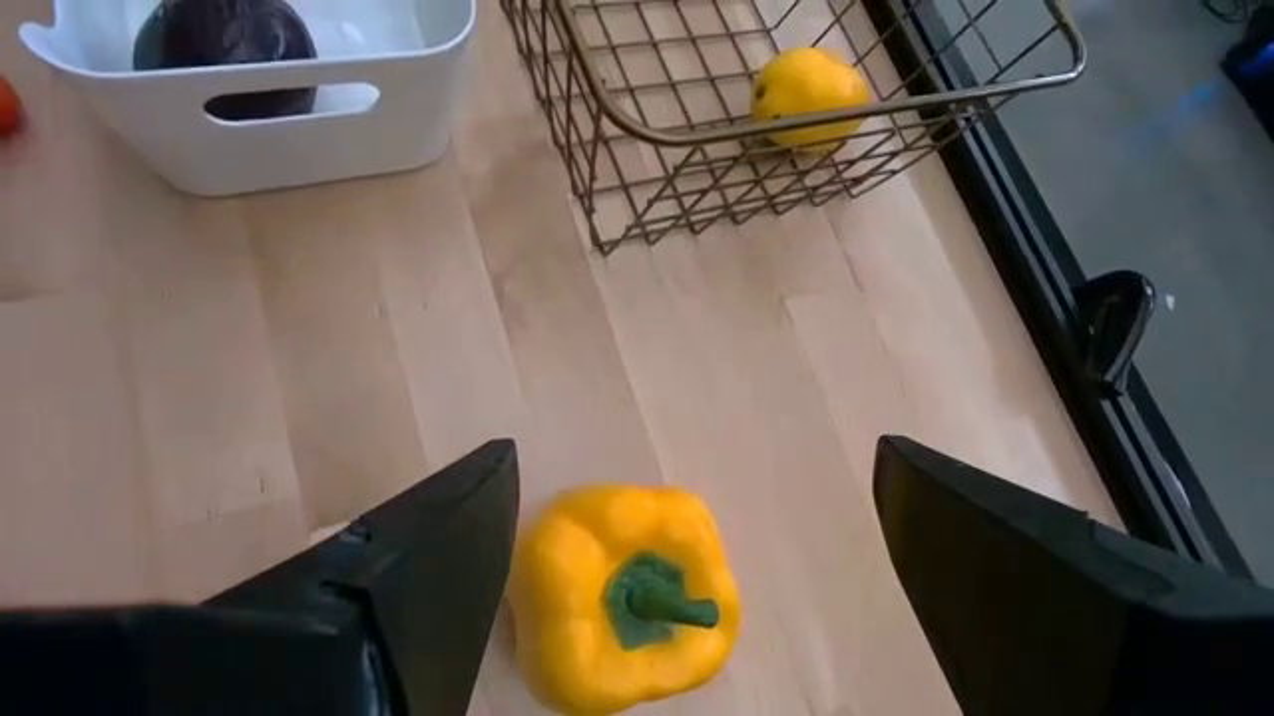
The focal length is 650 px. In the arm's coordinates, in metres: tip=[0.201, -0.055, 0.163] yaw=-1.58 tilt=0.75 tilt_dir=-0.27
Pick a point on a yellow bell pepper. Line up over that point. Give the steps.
Yellow bell pepper: at (622, 595)
Going straight down, the gripper lands at: (597, 530)
Offset right in the image ≈ 0.009 m
Offset up in the image ≈ -0.019 m
Image right, in the arm's axes = (cos(yaw), sin(yaw)) = (cos(-1.58), sin(-1.58)) = (-0.009, -1.000)
Image up, in the arm's axes = (-sin(yaw), cos(yaw)) = (1.000, -0.009)
Move = offset right × image right + offset up × image up = 0.009 × (-0.009, -1.000) + (-0.019) × (1.000, -0.009) = (-0.019, -0.009) m
Goal = tip + move = (0.201, -0.055) + (-0.019, -0.009) = (0.182, -0.064) m
Length of the move = √((-0.019)² + (-0.009)²) = 0.021 m
Already lined up (within 0.02 m)? 0.021 ≥ 0.02, so no
